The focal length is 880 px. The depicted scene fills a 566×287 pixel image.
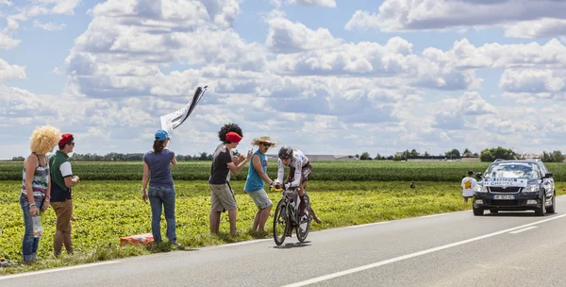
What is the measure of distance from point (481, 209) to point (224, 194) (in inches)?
421

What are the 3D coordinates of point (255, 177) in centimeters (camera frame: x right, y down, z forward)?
(-49, 60, 1538)

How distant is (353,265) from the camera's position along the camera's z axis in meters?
11.5

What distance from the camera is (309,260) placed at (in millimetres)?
12148

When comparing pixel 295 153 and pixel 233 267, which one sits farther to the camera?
pixel 295 153

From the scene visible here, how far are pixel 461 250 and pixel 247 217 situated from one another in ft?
34.7

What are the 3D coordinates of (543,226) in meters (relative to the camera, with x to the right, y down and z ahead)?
(5.74, 1.82, 19.31)

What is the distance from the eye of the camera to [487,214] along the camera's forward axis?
24.1m

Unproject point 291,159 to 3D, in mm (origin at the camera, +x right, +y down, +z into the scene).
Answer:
(154, 268, 15117)

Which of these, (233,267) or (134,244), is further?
(134,244)

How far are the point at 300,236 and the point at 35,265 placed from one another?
4978mm

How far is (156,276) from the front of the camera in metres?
10.5

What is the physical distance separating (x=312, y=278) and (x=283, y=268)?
95 cm

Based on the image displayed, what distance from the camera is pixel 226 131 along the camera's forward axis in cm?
1488

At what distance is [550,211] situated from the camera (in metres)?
24.8

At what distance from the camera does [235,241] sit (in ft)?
49.1

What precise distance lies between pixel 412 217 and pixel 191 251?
34.4 feet

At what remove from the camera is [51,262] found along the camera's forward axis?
37.4 ft

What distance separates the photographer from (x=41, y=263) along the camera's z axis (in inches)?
446

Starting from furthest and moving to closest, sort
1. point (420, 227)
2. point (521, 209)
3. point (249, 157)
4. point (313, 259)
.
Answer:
point (521, 209) → point (420, 227) → point (249, 157) → point (313, 259)

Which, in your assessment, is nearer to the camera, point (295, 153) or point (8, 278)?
point (8, 278)

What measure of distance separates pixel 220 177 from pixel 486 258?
4.71 m

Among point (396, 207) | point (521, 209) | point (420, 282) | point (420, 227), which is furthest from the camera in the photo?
point (396, 207)
